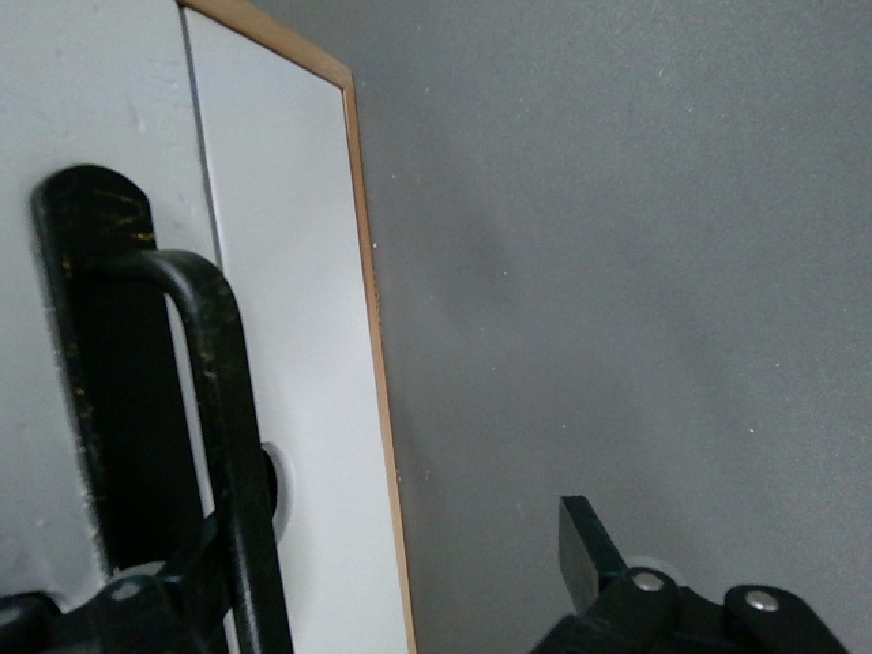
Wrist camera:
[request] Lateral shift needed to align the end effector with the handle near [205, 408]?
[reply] left: 4.3 centimeters
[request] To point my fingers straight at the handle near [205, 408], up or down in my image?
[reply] up
